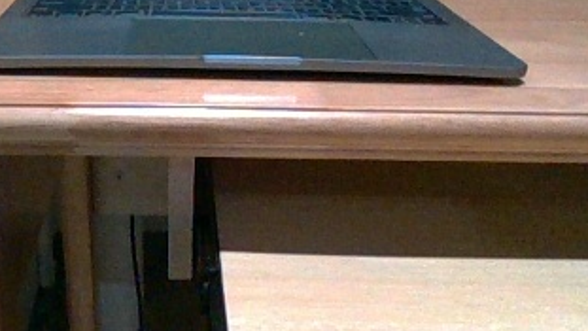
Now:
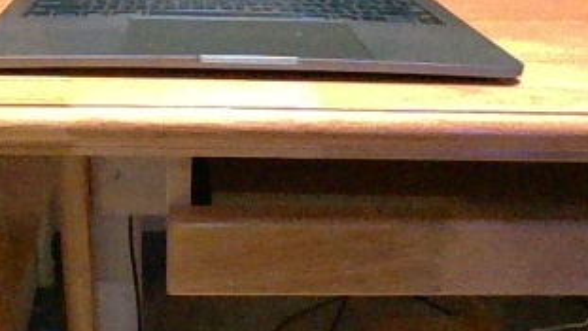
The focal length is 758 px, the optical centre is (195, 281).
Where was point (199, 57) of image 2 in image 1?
[202, 57]
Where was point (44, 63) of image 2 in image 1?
[46, 63]
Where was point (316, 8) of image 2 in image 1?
[319, 8]
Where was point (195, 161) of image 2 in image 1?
[198, 162]
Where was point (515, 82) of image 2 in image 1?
[518, 82]
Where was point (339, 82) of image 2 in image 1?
[342, 82]
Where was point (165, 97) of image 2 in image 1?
[168, 97]
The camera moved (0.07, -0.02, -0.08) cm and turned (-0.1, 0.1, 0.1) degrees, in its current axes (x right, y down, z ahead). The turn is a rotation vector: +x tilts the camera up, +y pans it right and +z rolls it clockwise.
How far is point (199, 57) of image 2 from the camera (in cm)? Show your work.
In image 1: (202, 57)
Lens distortion: small
Corrected for the turn = (202, 57) rotated by (0.1, -0.1, -0.1) degrees = (200, 56)
Disparity in x = 200 - 199 = 1 px, too small to triangulate
Depth ≈ 39.1 cm
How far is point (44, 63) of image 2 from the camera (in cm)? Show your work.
In image 1: (46, 63)
Lens distortion: small
Corrected for the turn = (46, 63) rotated by (0.1, -0.1, -0.1) degrees = (44, 62)
Disparity in y = 62 - 63 = -1 px, too small to triangulate
Depth ≈ 38.6 cm
